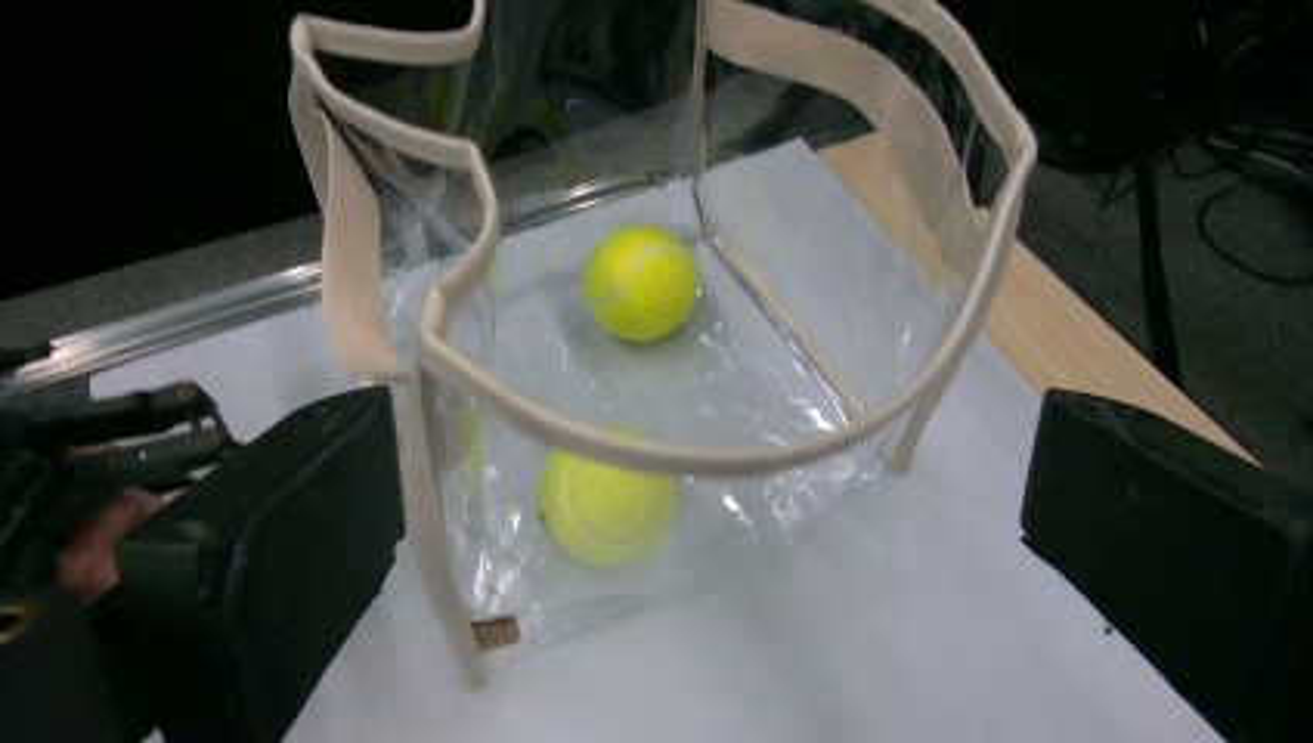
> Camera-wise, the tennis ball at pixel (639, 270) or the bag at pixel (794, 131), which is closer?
tennis ball
